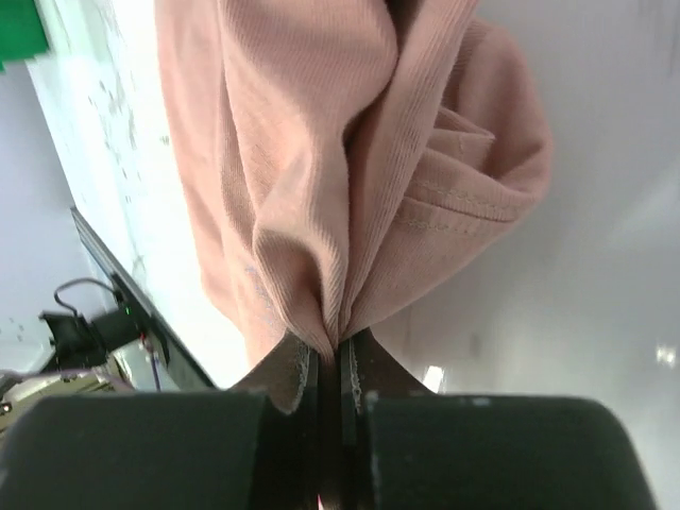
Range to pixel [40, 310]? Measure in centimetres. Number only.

88.2

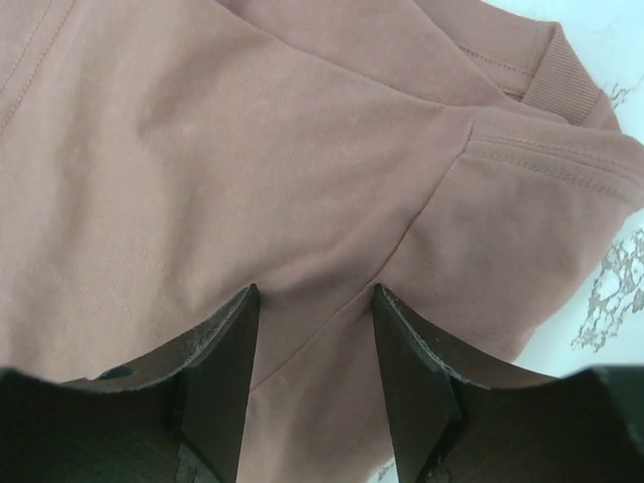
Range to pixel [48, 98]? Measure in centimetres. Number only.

15.2

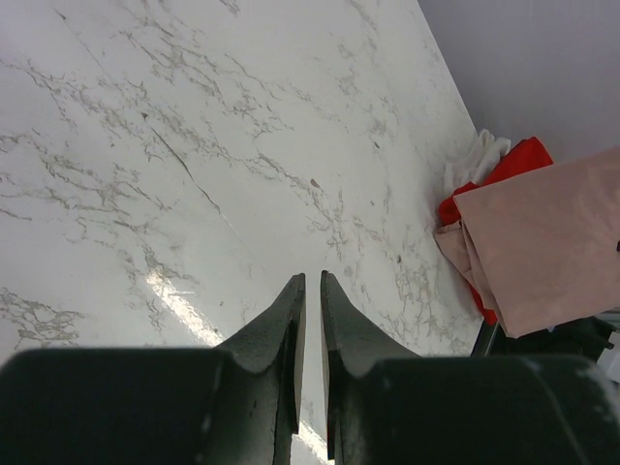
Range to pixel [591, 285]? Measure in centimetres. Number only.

47.7

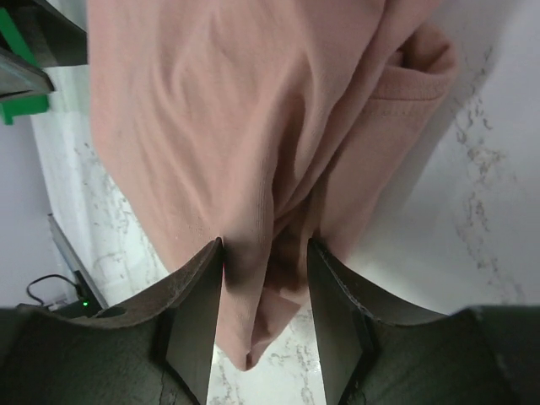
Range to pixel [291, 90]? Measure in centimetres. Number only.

10.3

